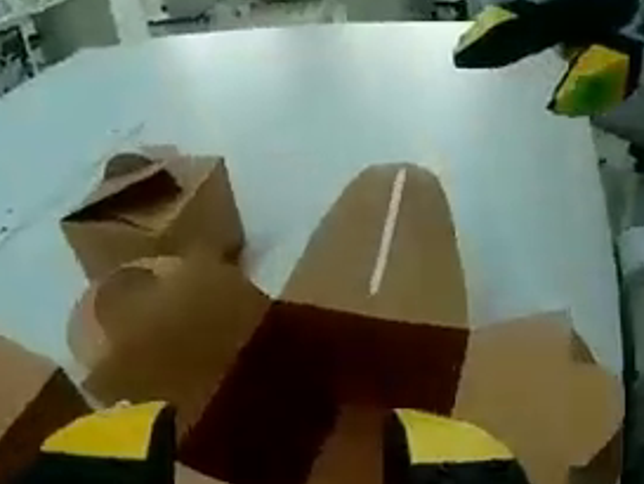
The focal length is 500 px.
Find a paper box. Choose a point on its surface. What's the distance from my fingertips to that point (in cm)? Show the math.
Where the fingertips would meet: at (256, 378), depth ≈ 12.4 cm
Paper box: at (163, 201), depth ≈ 33.5 cm
Forward = object depth - fingertip depth = 33.5 - 12.4 = 21.1 cm
Right of the fingertips ≈ -6.7 cm
Down from the fingertips ≈ -4.0 cm
Distance = sqrt(forward^2 + right^2 + down^2) = sqrt(21.1^2 + (-6.7)^2 + (-4.0)^2) = 22.5 cm
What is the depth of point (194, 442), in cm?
18.6
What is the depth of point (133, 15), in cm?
381.7
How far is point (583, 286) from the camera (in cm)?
29.2
